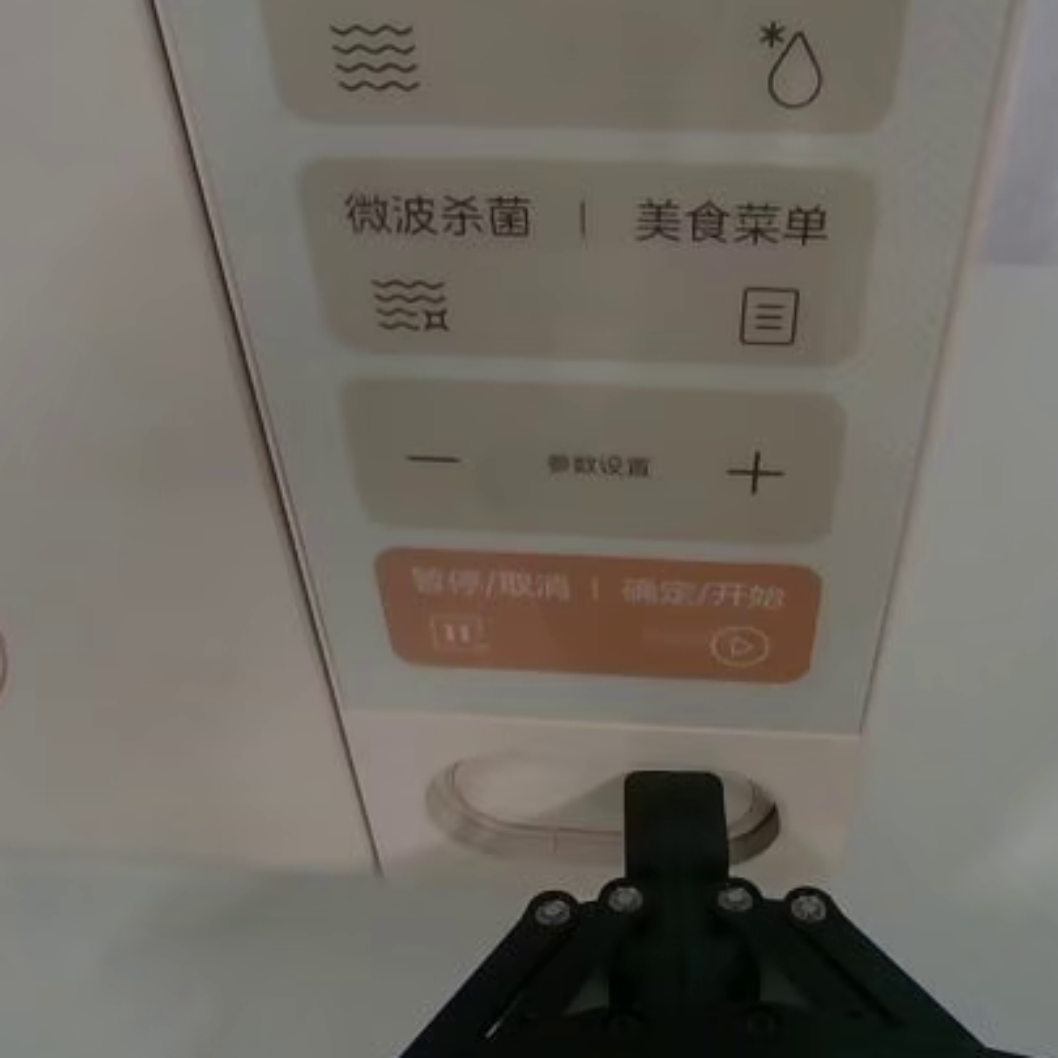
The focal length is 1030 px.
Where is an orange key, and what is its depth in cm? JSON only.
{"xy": [599, 617], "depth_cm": 13.9}
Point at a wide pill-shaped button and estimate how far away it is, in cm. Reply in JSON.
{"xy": [505, 798], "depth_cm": 16.7}
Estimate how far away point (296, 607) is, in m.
0.143
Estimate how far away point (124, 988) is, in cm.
18.6
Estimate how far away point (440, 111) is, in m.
0.099
